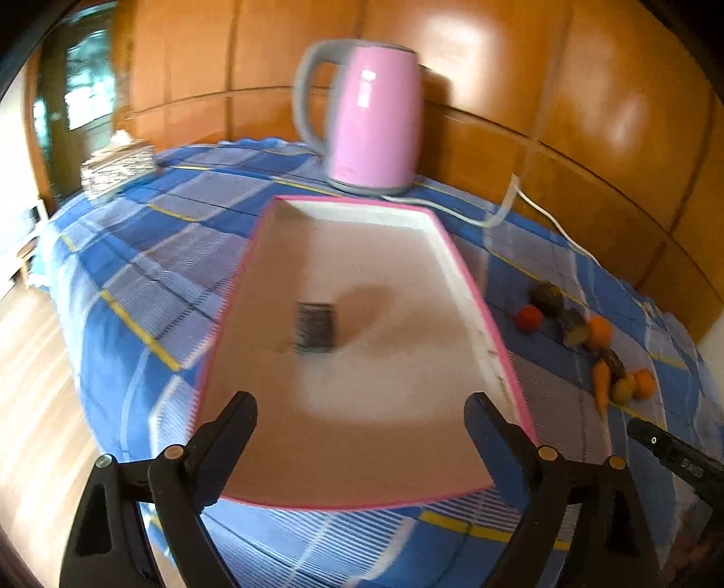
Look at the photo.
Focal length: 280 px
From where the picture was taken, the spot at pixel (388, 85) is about 276 mm away.
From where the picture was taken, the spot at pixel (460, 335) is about 214 mm away.
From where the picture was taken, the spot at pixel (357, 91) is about 283 mm away.
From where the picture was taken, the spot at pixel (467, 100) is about 374 mm away.
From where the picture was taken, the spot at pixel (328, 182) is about 408 mm away.
